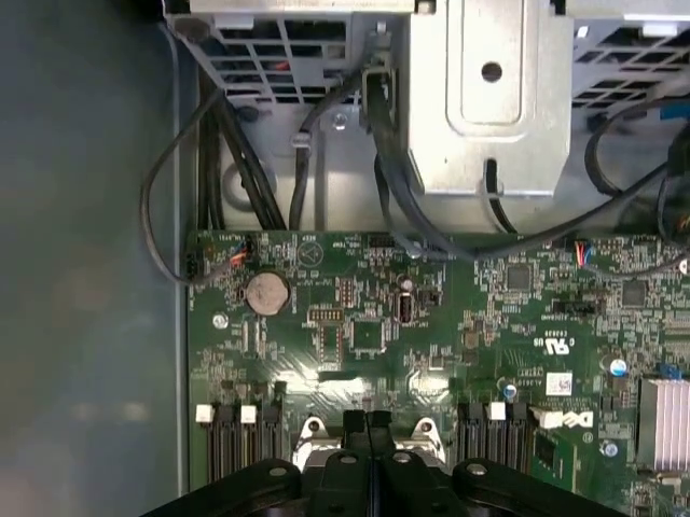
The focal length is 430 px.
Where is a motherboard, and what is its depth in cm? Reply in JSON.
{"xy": [530, 361], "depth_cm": 21.1}
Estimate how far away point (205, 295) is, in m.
0.209
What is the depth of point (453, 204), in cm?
22.1
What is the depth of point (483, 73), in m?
0.125
